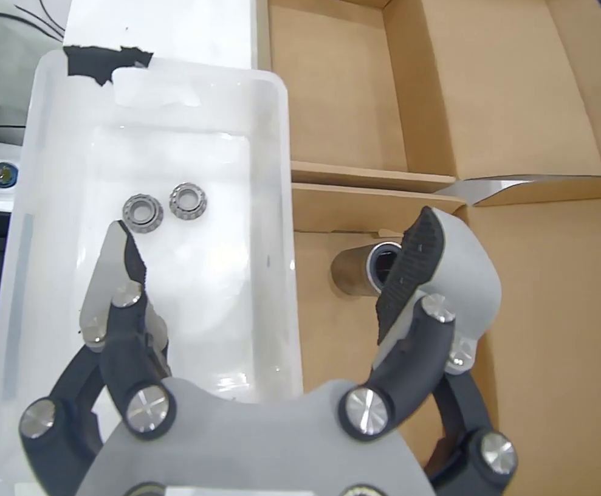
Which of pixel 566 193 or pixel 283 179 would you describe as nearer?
pixel 283 179

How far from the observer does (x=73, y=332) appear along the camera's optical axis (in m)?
0.250

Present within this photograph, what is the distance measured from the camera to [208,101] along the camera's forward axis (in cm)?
26.0

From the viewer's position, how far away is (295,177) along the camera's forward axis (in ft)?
0.884

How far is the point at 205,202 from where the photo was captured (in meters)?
0.291

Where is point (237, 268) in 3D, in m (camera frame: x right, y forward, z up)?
(-0.068, 0.304, -0.021)

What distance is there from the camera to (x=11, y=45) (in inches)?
14.65

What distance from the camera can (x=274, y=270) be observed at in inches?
9.79

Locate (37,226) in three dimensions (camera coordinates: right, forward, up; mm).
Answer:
(-193, 189, 14)

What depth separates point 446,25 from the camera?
1.144 feet

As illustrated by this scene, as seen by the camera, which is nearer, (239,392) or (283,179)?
(283,179)

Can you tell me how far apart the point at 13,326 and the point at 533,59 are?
604 millimetres

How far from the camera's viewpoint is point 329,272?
33.6cm

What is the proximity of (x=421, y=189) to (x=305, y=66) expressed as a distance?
217 mm

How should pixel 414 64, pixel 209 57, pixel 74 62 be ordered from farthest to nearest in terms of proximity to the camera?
pixel 414 64
pixel 209 57
pixel 74 62

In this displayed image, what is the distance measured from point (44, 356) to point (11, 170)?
0.384 m

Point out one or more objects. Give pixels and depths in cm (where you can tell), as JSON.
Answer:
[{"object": "clear plastic bin", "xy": [11, 327]}, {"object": "dark metal sleeve", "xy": [359, 269], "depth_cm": 28.2}]

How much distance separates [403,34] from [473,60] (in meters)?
0.103
